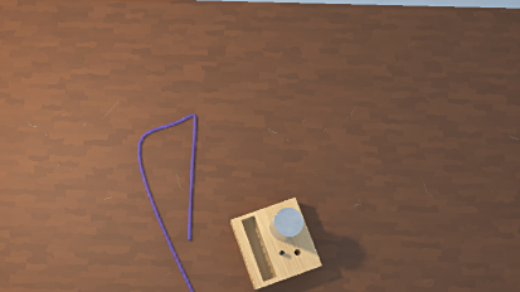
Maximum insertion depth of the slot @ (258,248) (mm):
28 mm
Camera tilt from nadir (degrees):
17 deg
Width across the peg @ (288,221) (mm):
39 mm
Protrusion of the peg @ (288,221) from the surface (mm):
60 mm
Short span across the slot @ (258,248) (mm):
21 mm
